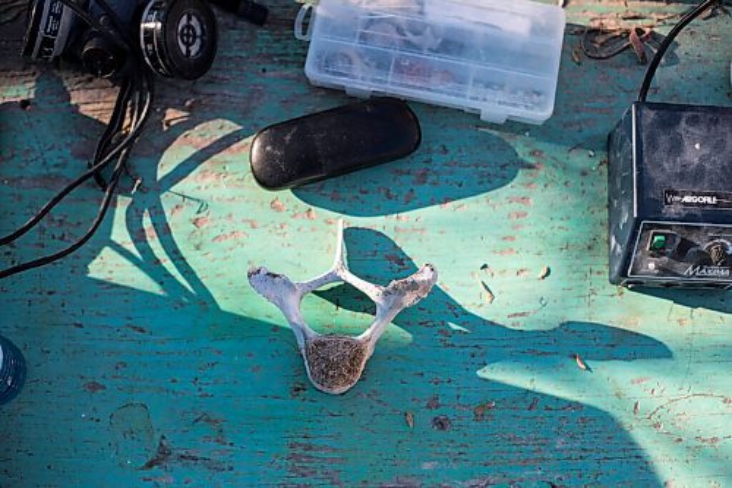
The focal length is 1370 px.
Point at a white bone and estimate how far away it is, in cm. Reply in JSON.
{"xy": [341, 273], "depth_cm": 123.1}
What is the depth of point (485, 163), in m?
1.279
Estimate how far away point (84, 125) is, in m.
1.289
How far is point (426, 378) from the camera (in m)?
1.238
